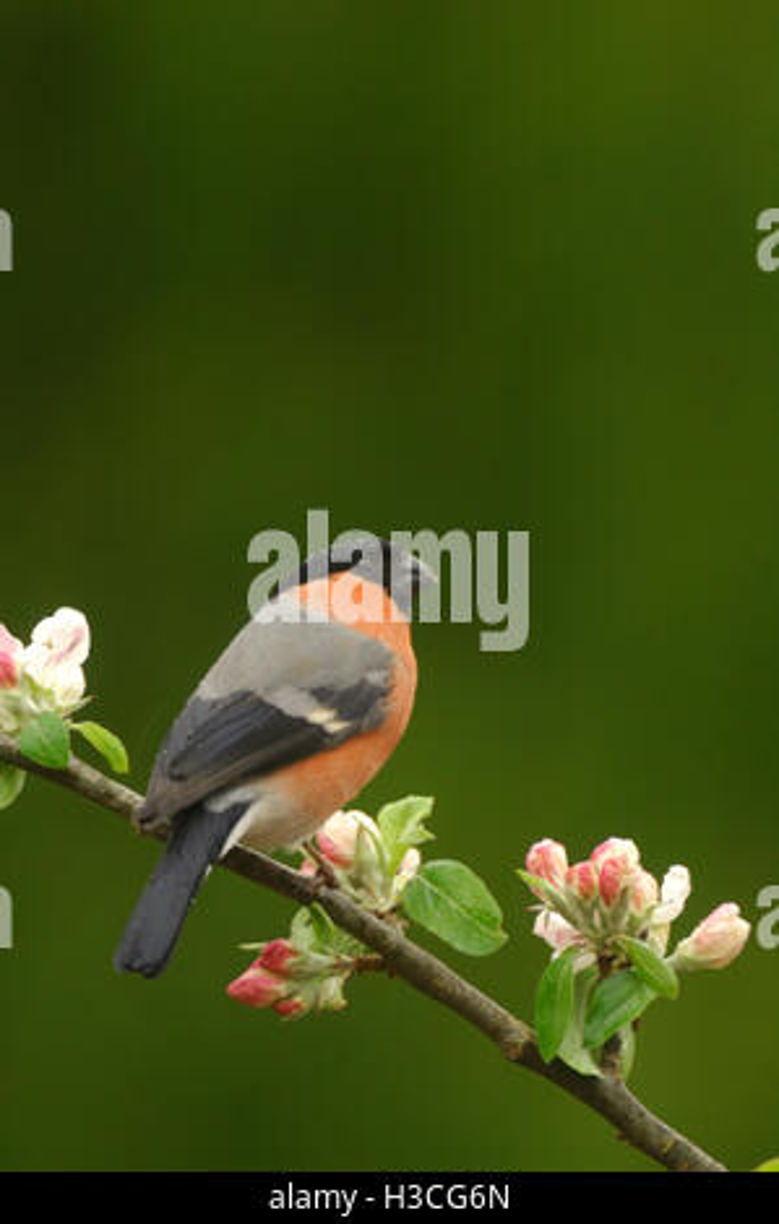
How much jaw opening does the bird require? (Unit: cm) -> roughly 5.4cm
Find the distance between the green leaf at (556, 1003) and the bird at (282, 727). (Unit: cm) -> roughly 12.4cm
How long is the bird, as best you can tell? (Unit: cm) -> roughly 14.6cm
